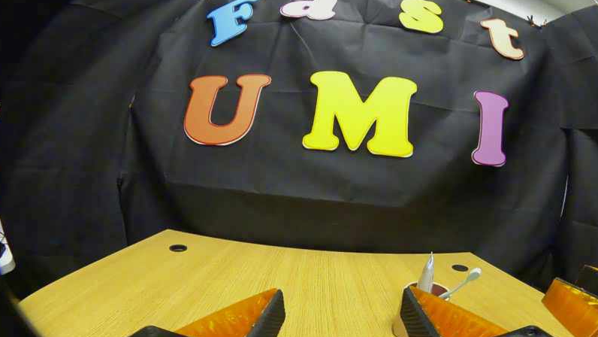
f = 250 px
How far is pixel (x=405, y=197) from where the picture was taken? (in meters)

0.620 m.

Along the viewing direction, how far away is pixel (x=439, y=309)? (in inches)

3.6 in.

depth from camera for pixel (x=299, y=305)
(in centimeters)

38.8 cm.

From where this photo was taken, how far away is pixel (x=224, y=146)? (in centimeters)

70.5 cm.

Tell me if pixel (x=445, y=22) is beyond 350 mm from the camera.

Yes.

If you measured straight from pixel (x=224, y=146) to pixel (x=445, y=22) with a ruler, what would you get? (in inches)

34.5 in.

